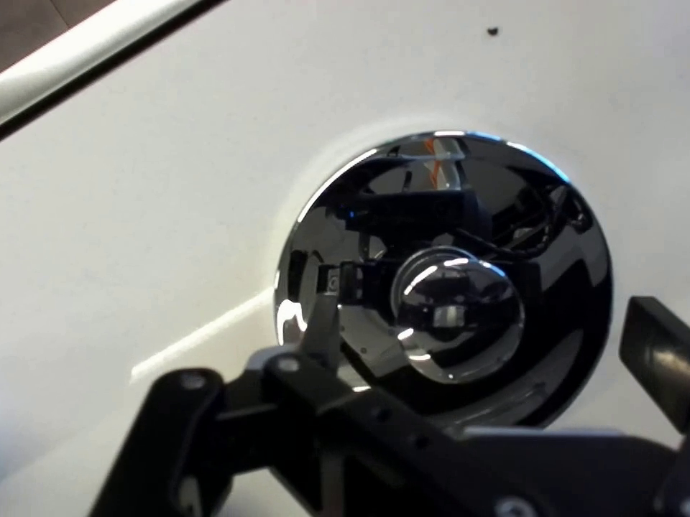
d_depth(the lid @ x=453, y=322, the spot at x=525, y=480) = 12.0 centimetres
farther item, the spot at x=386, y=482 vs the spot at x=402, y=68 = the spot at x=402, y=68
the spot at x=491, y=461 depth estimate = 7.9 centimetres
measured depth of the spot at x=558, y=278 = 19.8 centimetres
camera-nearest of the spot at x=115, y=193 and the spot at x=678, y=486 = the spot at x=678, y=486
